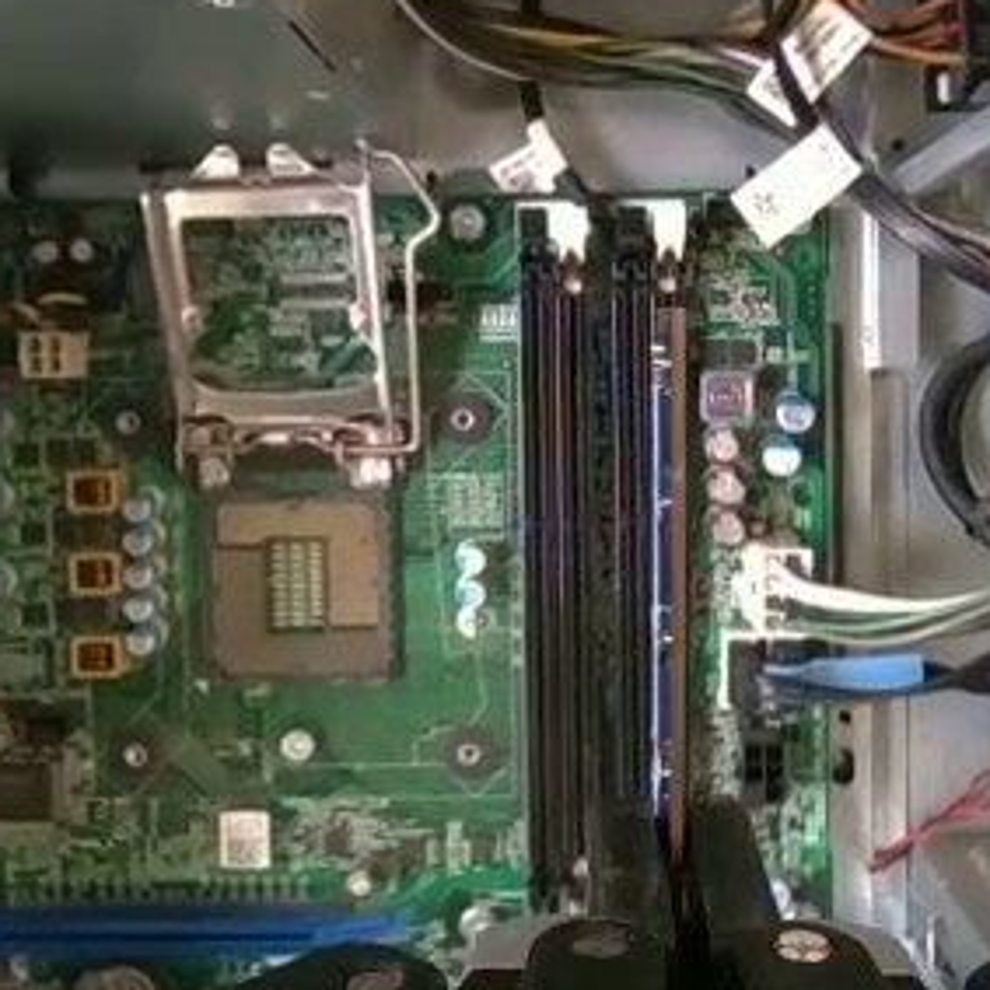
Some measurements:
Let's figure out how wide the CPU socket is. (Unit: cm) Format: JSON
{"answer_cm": 4.0}
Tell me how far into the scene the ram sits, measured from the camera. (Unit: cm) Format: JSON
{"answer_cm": 30.1}
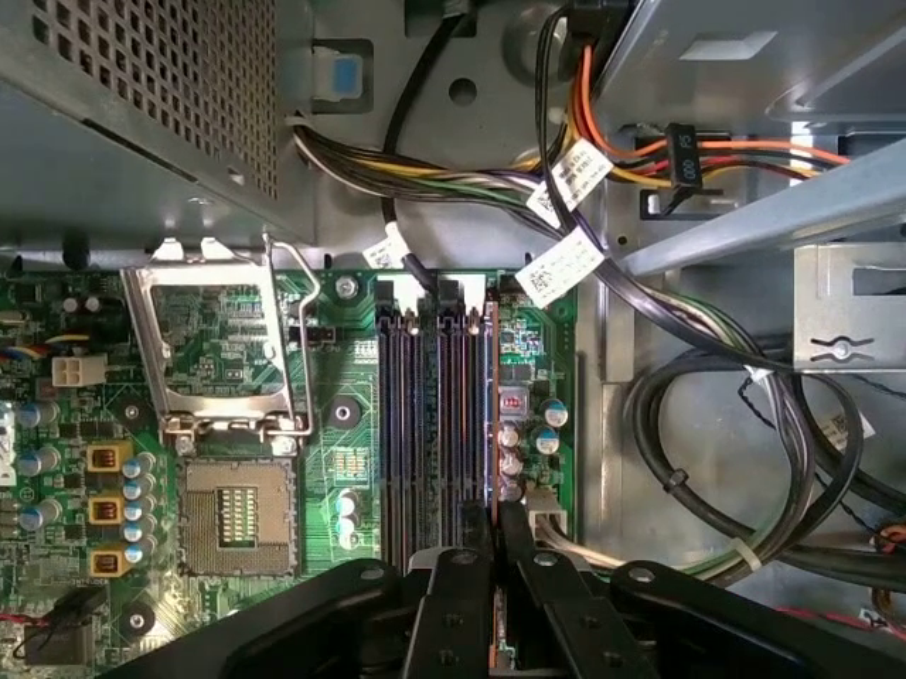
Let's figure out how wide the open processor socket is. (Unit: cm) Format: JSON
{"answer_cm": 4.1}
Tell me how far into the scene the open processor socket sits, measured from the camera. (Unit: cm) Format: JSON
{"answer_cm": 19.6}
